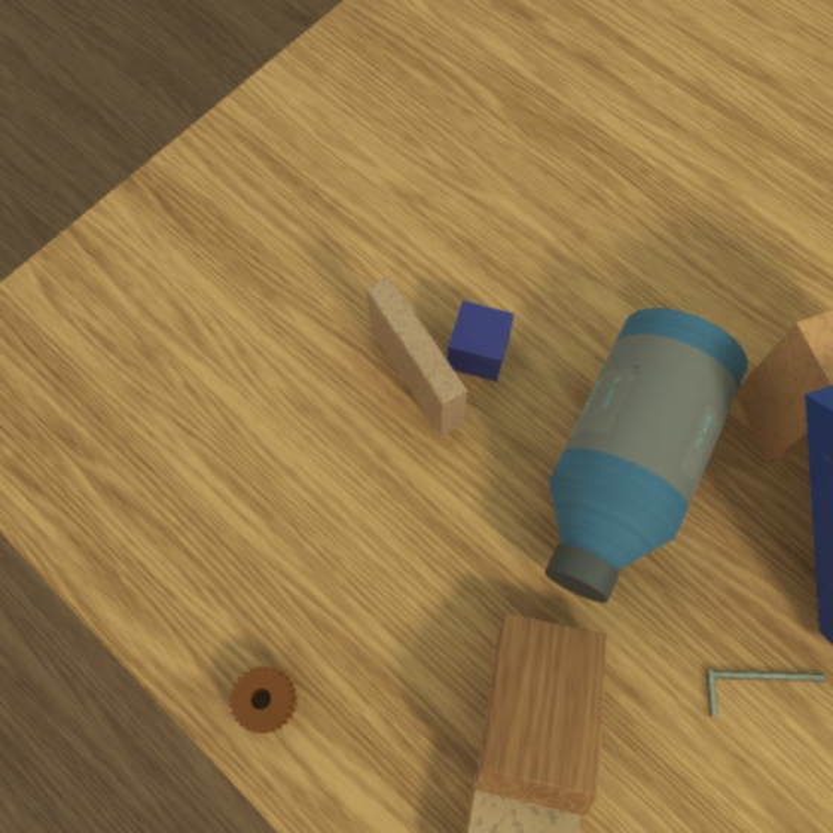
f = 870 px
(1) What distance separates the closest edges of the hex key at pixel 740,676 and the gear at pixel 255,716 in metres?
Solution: 0.186
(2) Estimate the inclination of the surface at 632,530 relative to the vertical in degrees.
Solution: 47
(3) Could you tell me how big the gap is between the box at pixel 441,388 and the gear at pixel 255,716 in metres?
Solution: 0.136
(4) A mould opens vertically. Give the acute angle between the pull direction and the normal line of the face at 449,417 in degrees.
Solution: 90
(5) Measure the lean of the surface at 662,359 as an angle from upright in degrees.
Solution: 74
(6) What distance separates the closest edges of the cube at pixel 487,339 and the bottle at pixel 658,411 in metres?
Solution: 0.046
